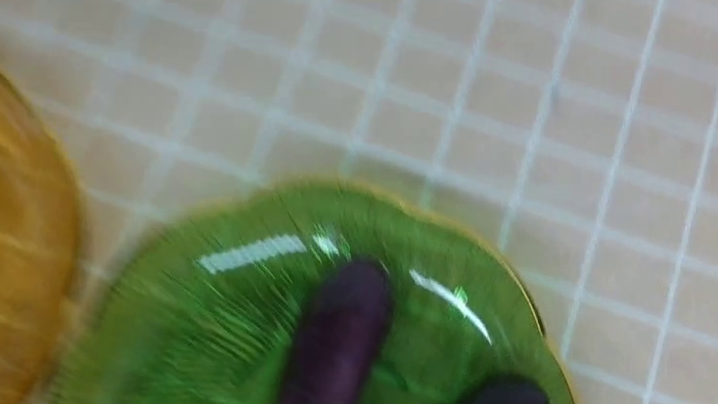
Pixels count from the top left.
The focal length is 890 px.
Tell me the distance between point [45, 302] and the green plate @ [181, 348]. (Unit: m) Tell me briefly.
About 0.071 m apart.
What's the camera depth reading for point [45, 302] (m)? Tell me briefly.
Depth: 0.453 m.
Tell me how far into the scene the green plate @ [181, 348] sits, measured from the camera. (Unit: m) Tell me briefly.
Estimated at 0.459 m.
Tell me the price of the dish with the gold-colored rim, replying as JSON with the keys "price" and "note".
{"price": null, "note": "The price can't be determined from the photo."}
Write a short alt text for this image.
A glossy green dish with a gold-colored edge on a pale surface with white grid lines, beside a partly visible amber object.
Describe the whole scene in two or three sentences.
A shiny, translucent green dish with a scalloped, gold-colored rim sits on a pale surface marked with a grid of white lines. Two dark, rounded shapes reach over the dish from the bottom of the view, and part of an amber-orange object shows at the left edge. The image is somewhat blurry.
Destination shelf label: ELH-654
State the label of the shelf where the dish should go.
The dish should go to the shelf labeled ELH-654.
